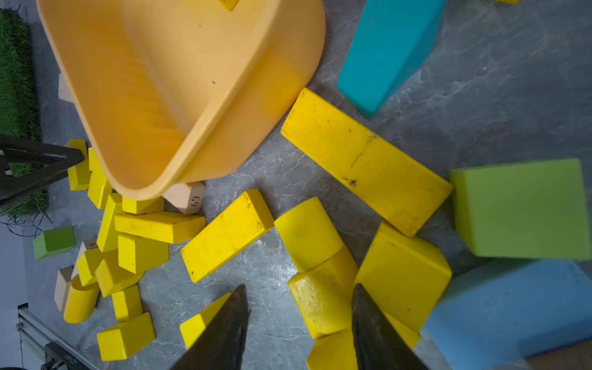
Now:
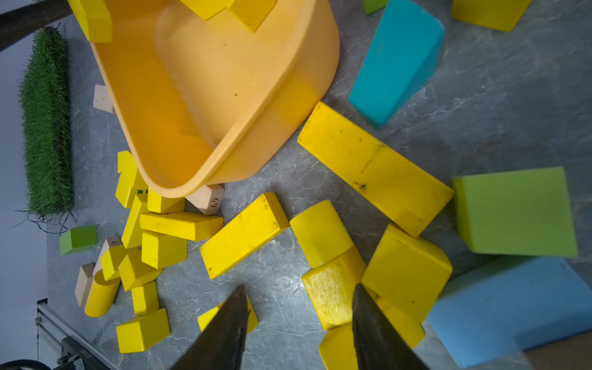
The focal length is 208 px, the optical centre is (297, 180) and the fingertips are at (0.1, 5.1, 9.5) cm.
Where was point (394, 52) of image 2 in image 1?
[387, 28]
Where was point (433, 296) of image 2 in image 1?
[430, 304]
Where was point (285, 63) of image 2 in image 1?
[256, 42]
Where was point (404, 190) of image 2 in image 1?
[398, 185]
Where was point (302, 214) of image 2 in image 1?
[288, 213]
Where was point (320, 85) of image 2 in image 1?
[305, 69]
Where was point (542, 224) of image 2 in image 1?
[553, 224]
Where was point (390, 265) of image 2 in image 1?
[383, 269]
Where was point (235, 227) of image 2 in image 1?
[217, 228]
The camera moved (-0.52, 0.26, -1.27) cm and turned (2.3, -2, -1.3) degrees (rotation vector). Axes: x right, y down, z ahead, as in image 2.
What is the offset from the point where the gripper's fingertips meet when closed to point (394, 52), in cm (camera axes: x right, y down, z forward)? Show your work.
Same point in image 1: (387, 28)
Lens distortion: small
With the camera's turn undone = (387, 28) rotated by (-2.3, 2, 1.3) degrees = (396, 40)
Disparity in y = 40 - 52 = -12 px
Pixels from centre = 40 - 180 = -140 px
Depth = (focal length * move down - pixels from centre * move ahead) / disparity = (208 * 0.26 - (-140) * (-1.27)) / (-12) = (54.08 - 177.8) / (-12) = -123.72 / (-12) = 10.3 cm
Right of the camera ≈ 4.8 cm
Down from the camera ≈ -5.9 cm
From the fingertips = (right, down, depth) - fingertips = (4.8, -5.9, 10.3) - (0.1, 5.1, 9.5) = (4.7, -11.0, 0.8) cm
Between the fingers? no
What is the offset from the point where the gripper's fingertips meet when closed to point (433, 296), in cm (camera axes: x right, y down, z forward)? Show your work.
Same point in image 1: (430, 304)
Lens distortion: small
With the camera's turn undone = (430, 304) rotated by (-2.3, 2, 1.3) degrees = (441, 322)
Disparity in y = 322 - 296 = 26 px
Pixels from centre = 322 - 180 = 142 px
Depth = (focal length * move down - pixels from centre * move ahead) / disparity = (208 * 0.26 - 142 * (-1.27)) / 26 = (54.08 - (-180.34)) / 26 = 234.42 / 26 = 9.0 cm
Right of the camera ≈ 5.9 cm
Down from the camera ≈ 4.7 cm
From the fingertips = (right, down, depth) - fingertips = (5.9, 4.7, 9.0) - (0.1, 5.1, 9.5) = (5.8, -0.4, -0.5) cm
Between the fingers? no
